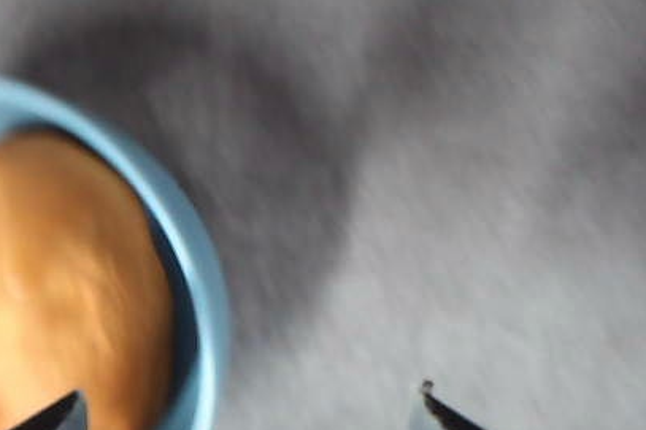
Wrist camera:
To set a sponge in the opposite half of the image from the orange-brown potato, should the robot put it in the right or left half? right
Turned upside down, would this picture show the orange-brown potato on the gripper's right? yes
